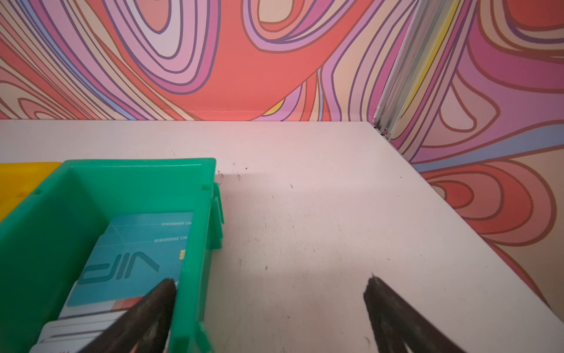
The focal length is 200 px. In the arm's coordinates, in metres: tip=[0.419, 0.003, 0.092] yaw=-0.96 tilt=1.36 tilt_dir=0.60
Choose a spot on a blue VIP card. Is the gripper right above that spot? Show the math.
Blue VIP card: at (138, 253)
Where the gripper would land: (264, 341)
Offset right in the image ≈ -0.111 m
Offset up in the image ≈ 0.054 m
Image right, in the arm's axes = (cos(yaw), sin(yaw)) = (cos(-0.96), sin(-0.96)) = (0.574, -0.819)
Image up, in the arm's axes = (-sin(yaw), cos(yaw)) = (0.819, 0.574)
Move = offset right * image right + offset up * image up = -0.111 * (0.574, -0.819) + 0.054 * (0.819, 0.574) = (-0.019, 0.122) m
Goal = tip + move = (0.419, 0.003) + (-0.019, 0.122) = (0.400, 0.125) m
Distance to move = sqrt((-0.019)^2 + 0.122^2) = 0.123 m
Lined up (within 0.02 m)? 0.123 >= 0.02, so no
